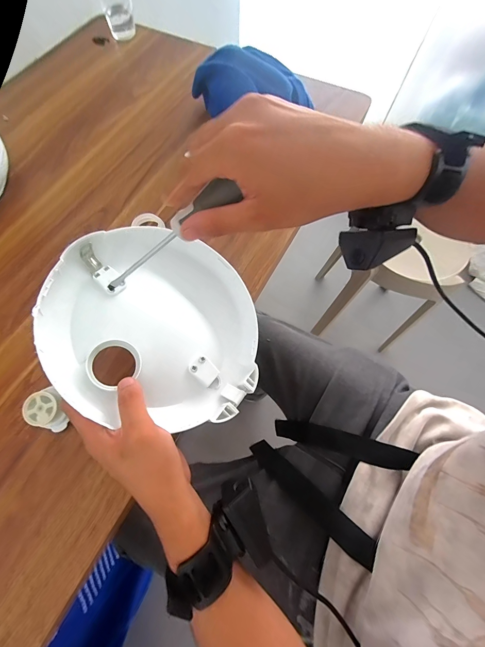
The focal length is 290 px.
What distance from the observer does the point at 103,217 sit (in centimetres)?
40.0

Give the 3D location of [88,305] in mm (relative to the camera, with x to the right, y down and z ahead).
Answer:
(-153, -18, 277)

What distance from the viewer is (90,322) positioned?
274mm

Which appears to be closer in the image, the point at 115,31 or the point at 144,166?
the point at 144,166

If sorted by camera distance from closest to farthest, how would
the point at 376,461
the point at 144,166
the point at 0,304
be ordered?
1. the point at 0,304
2. the point at 376,461
3. the point at 144,166

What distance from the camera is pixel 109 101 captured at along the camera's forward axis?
50.4 cm

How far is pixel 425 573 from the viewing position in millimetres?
267

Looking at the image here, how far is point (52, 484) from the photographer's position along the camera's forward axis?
0.276m

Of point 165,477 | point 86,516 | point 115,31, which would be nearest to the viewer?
point 165,477

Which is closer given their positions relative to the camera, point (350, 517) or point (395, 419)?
point (350, 517)

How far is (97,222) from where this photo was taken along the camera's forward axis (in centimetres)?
39.5

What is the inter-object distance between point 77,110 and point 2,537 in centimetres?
62.3

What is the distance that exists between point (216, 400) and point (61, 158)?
46.2 centimetres

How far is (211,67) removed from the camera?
0.395 m

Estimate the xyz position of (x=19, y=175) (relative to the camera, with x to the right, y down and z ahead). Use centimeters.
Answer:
(-34.9, -23.2, 42.8)

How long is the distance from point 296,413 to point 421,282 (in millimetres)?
449

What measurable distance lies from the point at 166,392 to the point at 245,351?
0.094 metres

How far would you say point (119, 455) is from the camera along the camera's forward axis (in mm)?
222

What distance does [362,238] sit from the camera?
21.8 centimetres

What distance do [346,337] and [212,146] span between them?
41.47 inches

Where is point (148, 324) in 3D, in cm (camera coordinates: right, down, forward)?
(-10.1, 0.1, 30.4)

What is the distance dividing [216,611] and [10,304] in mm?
383
